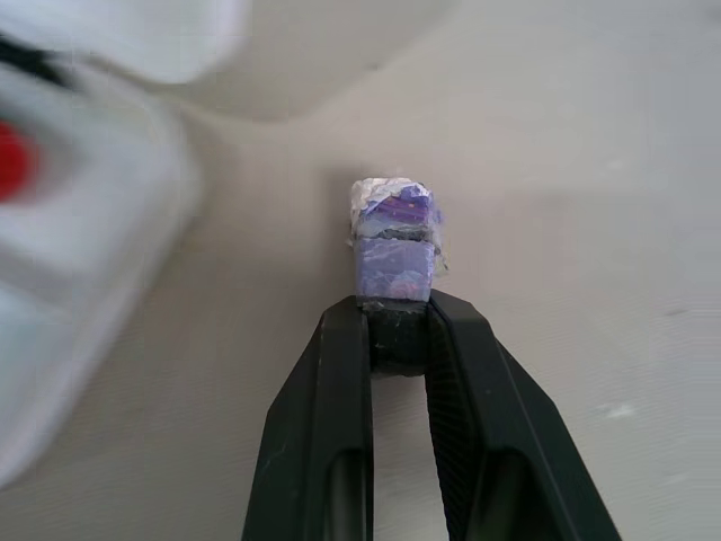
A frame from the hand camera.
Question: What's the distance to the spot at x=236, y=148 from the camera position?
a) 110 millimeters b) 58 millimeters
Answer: a

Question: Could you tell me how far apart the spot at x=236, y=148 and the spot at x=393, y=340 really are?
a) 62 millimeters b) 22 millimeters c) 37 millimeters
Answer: a

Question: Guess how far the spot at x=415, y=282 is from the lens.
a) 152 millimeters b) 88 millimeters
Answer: b

